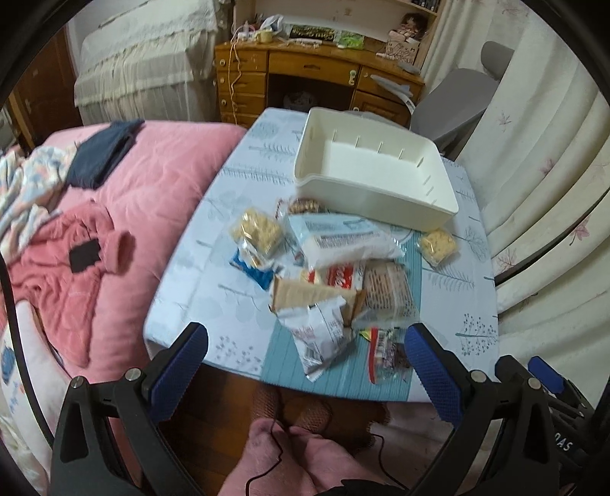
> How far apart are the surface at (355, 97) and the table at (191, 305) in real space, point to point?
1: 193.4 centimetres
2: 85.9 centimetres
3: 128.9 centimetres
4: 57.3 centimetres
3: 128.9 centimetres
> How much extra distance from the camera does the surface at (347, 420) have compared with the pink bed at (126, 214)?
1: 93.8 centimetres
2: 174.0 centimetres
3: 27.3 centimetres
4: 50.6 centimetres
3: 27.3 centimetres
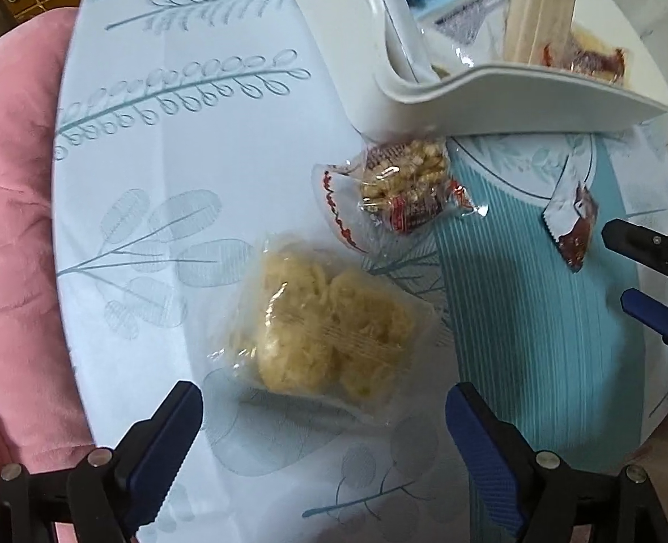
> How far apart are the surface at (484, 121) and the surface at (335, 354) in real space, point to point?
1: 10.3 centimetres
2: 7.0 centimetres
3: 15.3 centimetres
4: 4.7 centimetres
3: 15.3 centimetres
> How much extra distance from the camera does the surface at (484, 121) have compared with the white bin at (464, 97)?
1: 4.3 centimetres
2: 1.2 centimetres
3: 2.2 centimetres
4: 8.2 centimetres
1: 4.3 centimetres
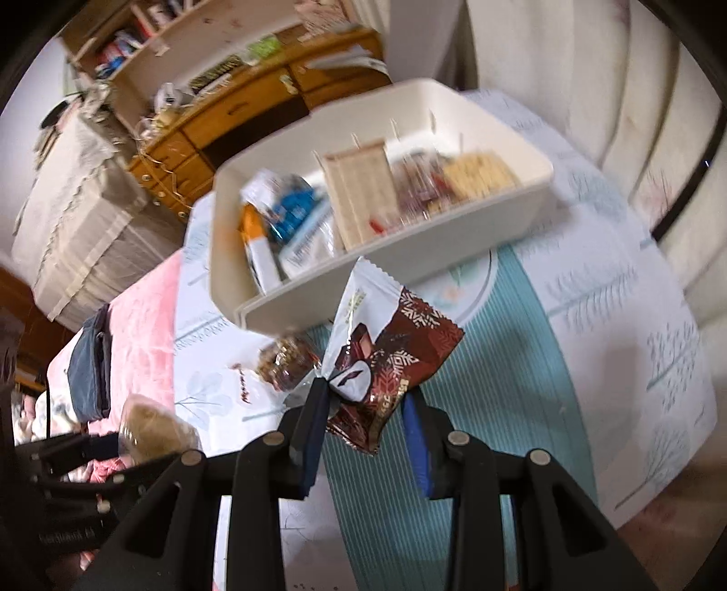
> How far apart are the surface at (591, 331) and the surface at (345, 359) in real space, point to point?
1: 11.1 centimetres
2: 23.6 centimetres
2: 23.6 centimetres
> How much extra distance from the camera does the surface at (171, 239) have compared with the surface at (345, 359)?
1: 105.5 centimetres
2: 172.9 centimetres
1: 105.5 centimetres
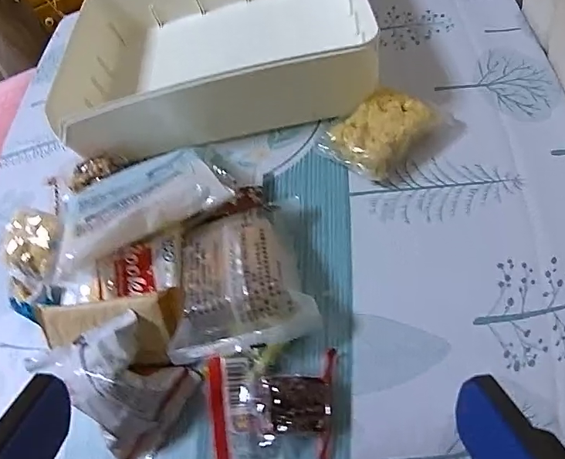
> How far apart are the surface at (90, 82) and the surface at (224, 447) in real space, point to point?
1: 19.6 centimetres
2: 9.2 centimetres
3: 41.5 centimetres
3: 41.5 centimetres
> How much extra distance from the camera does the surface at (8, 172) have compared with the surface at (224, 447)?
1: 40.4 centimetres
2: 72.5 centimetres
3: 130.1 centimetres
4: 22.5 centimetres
4: 22.5 centimetres
